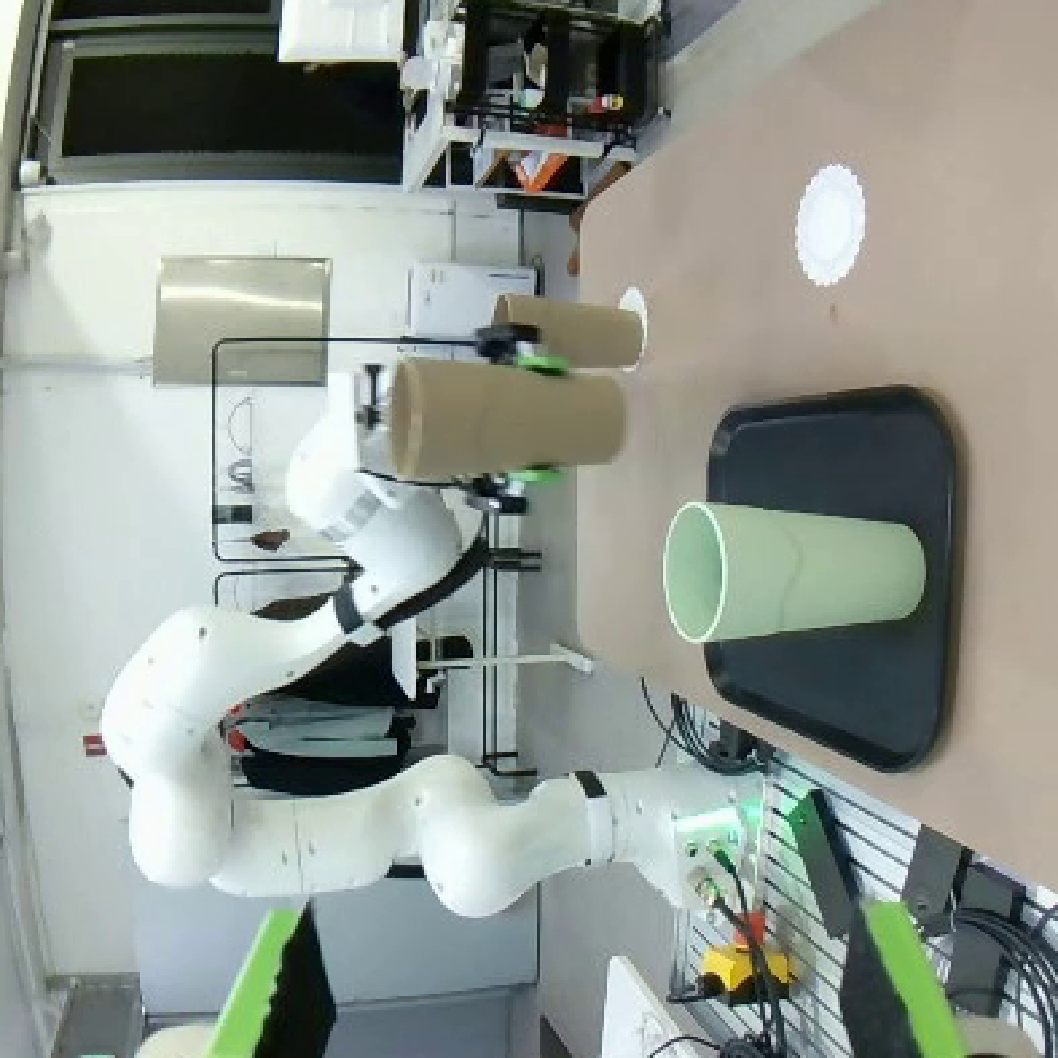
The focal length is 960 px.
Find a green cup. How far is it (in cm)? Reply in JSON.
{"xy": [796, 573], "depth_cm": 56.3}
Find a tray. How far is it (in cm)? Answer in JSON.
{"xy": [849, 667], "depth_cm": 69.6}
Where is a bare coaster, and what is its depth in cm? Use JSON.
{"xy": [833, 226], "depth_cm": 66.8}
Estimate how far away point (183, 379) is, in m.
4.113
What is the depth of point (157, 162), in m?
3.939
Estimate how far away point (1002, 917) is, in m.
0.704
